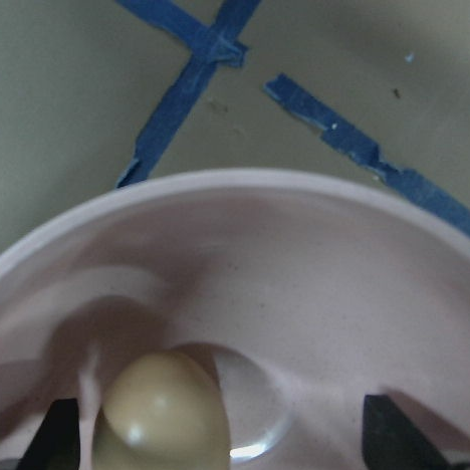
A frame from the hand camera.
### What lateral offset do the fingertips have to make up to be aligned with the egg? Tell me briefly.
1.8 cm left to line up with the egg.

